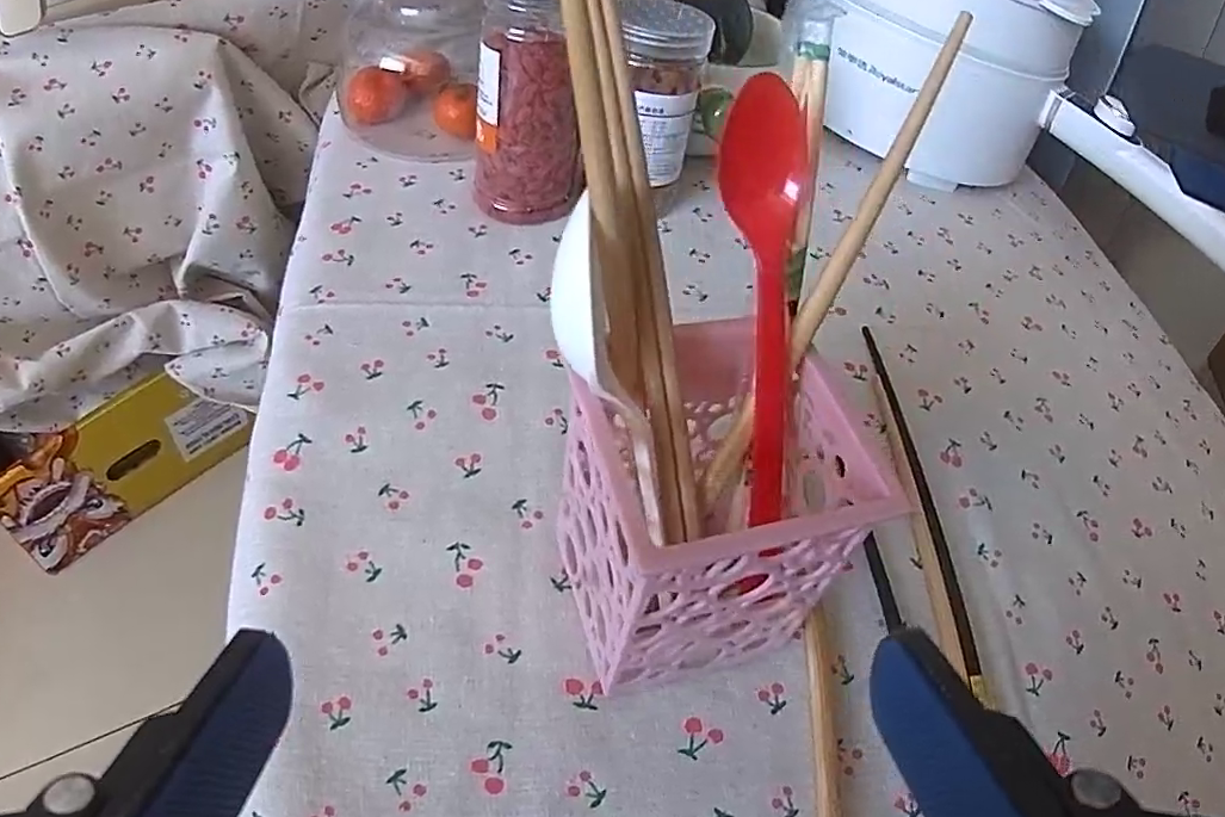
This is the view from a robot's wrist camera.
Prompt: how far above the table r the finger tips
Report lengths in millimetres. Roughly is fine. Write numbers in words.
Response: one hundred fifteen millimetres

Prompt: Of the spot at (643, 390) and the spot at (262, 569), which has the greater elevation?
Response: the spot at (643, 390)

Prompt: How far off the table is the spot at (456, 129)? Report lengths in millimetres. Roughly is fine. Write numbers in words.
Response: seventeen millimetres

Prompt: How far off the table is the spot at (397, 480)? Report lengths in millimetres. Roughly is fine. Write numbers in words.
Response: zero millimetres

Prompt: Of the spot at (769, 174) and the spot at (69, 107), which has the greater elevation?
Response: the spot at (769, 174)

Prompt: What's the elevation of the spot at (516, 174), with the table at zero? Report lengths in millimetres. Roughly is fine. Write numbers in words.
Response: thirty-two millimetres

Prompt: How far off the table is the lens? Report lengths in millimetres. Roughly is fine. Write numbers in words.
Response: two hundred thirty-eight millimetres

